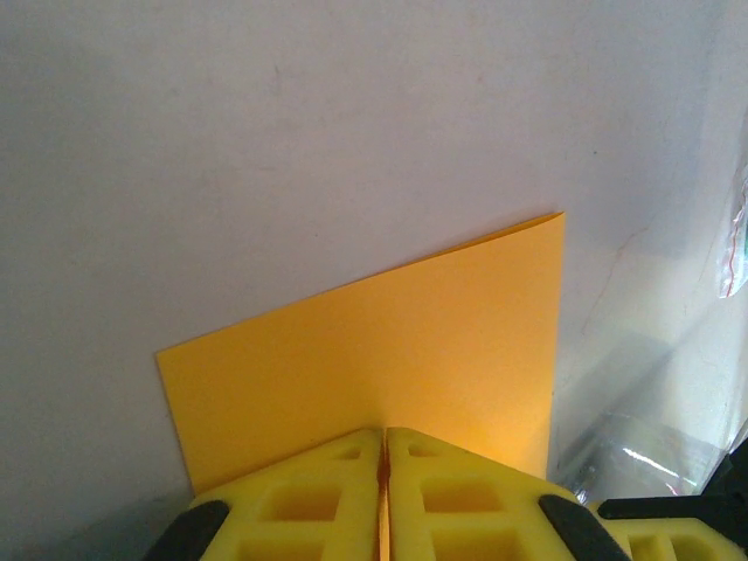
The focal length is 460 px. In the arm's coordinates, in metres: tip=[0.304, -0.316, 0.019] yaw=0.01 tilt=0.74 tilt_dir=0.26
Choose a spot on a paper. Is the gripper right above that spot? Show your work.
Paper: pixel (437, 345)
Spot straight below the gripper: (377, 447)
Gap right in the picture ≈ 0.016 m
Gap up in the picture ≈ 0.018 m
Picture right, in the arm's axes = (cos(yaw), sin(yaw)) = (cos(0.01), sin(0.01)) = (1.000, 0.010)
Picture up, in the arm's axes = (-sin(yaw), cos(yaw)) = (-0.010, 1.000)
Move = gap right × picture right + gap up × picture up = 0.016 × (1.000, 0.010) + 0.018 × (-0.010, 1.000) = (0.016, 0.018) m
Goal = tip + move = (0.304, -0.316) + (0.016, 0.018) = (0.320, -0.298) m
Distance to move = √(0.016² + 0.018²) = 0.024 m
Lined up (within 0.02 m)? 0.024 ≥ 0.02, so no
